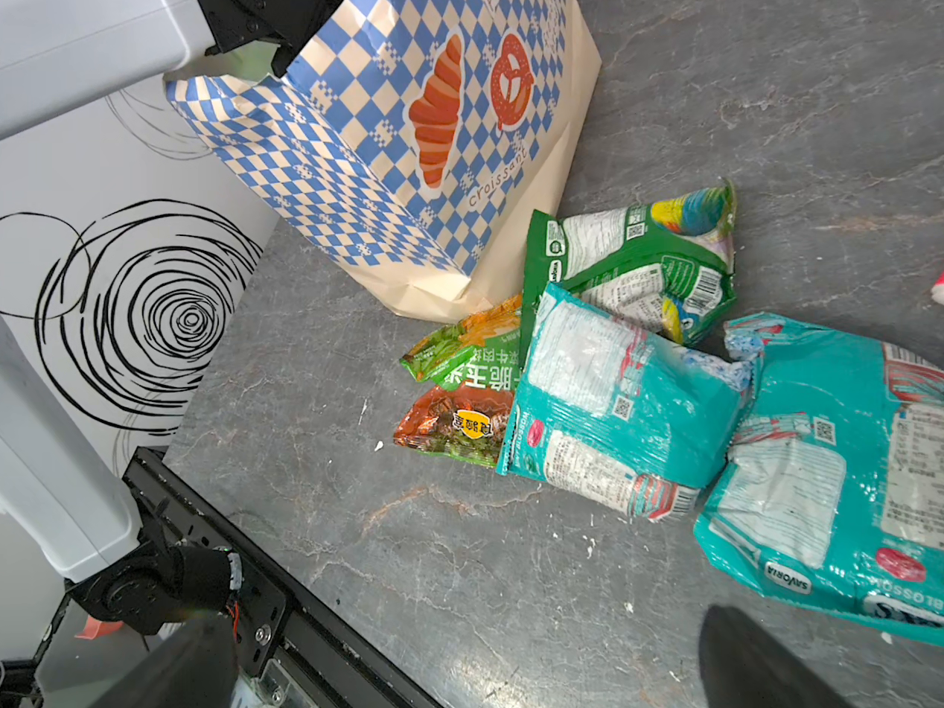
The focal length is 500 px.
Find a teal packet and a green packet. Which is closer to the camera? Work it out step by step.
Teal packet: pixel (850, 517), depth ≈ 24.7 cm
Green packet: pixel (642, 263), depth ≈ 33.4 cm
Compare the depths: 24.7 < 33.4
Answer: teal packet
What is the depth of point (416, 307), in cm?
43.7
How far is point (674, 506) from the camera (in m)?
0.28
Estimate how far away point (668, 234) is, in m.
0.33
